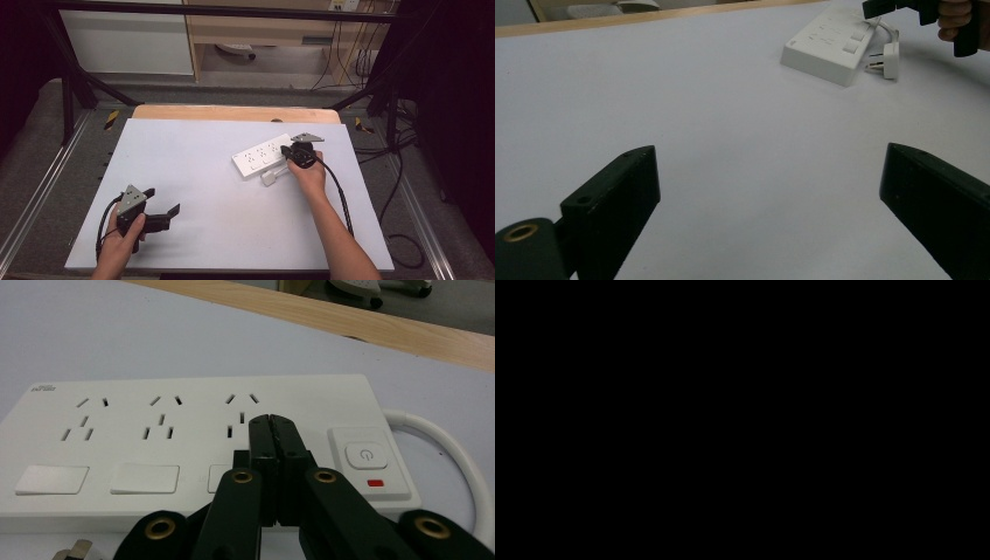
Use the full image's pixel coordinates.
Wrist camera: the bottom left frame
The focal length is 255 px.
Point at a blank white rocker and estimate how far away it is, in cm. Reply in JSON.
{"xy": [144, 478], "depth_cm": 11.6}
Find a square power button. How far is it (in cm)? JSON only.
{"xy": [367, 455], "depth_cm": 11.8}
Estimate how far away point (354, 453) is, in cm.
11.9
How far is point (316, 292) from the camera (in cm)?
156.3
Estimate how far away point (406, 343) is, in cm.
25.0
